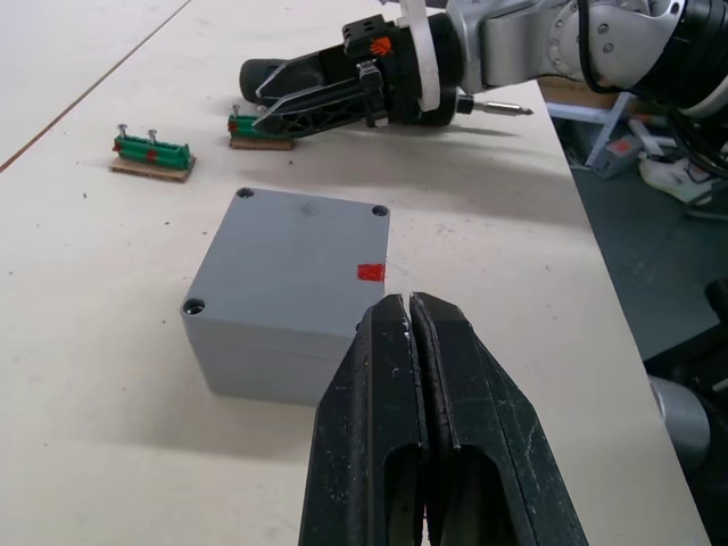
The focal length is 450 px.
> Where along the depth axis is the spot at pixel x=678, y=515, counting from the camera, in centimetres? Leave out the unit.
17.8
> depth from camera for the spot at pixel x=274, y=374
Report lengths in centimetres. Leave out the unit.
17.2
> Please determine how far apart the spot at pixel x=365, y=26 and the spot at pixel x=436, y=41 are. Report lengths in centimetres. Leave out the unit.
4.6
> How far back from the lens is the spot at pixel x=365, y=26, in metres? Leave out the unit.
0.283
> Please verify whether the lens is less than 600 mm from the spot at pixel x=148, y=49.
Yes
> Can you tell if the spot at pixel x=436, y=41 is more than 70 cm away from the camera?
No
